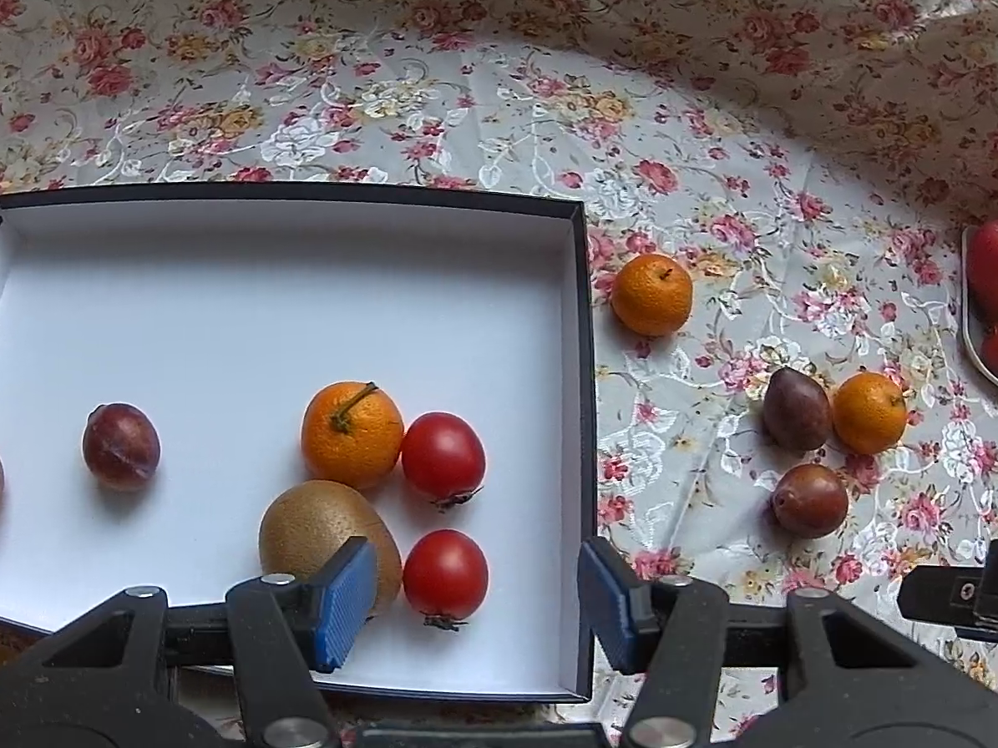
Estimate depth: the tomato at (445, 575).
Answer:
~22.9 cm.
The tomato at (445, 575) width?
Answer:
~3.4 cm.
